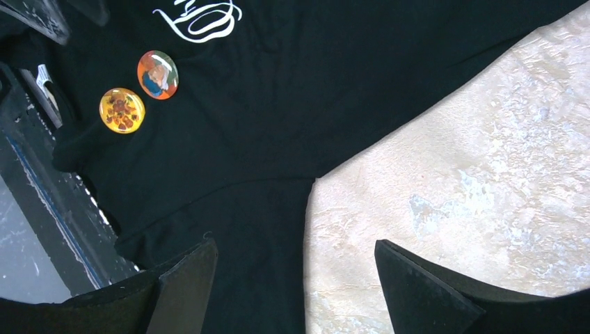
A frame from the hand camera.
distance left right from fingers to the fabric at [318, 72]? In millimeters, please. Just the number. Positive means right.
18
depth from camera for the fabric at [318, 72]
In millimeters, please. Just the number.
230
